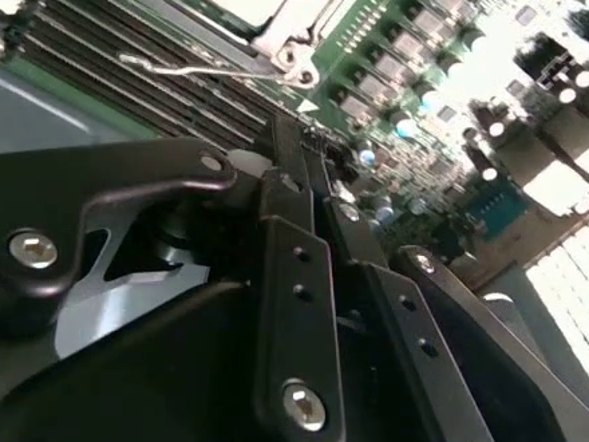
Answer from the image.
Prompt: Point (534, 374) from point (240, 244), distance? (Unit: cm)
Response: 5.8 centimeters.

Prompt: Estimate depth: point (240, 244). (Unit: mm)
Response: 108 millimeters.

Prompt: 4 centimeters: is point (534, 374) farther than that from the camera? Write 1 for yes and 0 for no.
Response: 1

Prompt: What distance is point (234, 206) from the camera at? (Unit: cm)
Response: 11.1 centimeters.

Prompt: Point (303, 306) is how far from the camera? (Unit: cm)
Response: 8.2 centimeters.

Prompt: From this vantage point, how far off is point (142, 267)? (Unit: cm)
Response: 10.3 centimeters.

